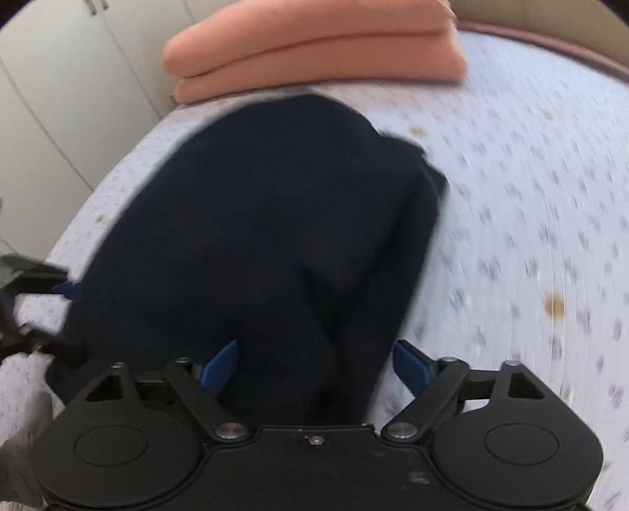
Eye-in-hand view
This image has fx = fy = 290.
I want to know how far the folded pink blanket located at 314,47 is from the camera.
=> Around 422 millimetres.
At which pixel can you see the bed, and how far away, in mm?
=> 530,204, 228 millimetres
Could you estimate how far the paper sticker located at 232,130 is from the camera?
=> The camera can't see the paper sticker from here.
